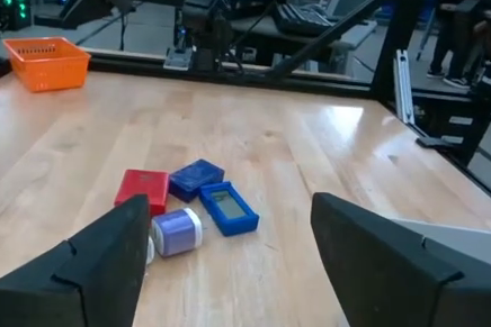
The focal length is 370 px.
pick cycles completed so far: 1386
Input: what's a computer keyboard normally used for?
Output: It's used for typing text and commands into a computer.
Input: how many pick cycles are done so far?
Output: 1386 pick cycles are done so far.
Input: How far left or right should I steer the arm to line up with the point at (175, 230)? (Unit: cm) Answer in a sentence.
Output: Measured sideways from the fingers, the position of the point at (175, 230) is 3 cm left.
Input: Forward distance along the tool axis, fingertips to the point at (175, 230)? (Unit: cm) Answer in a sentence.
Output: To be level with the point at (175, 230), the gripper must still advance 16 cm.
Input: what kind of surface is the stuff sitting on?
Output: It's all on a light wood tabletop.
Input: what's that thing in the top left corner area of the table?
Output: It's a small orange plastic basket.
